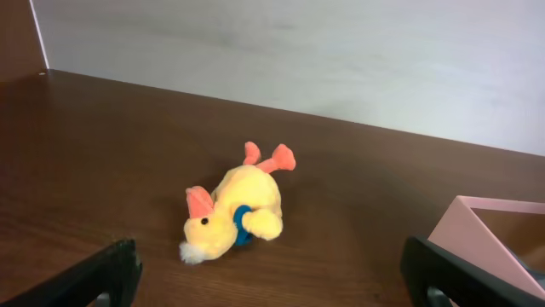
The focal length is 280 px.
[request] Would moving the gripper 5.9 cm in its pointing direction leave it still before the yellow plush duck?
A. Yes B. No
[reply] A
[request] Where's the yellow plush duck relative to the claw, left or right?
A. right B. left
[reply] B
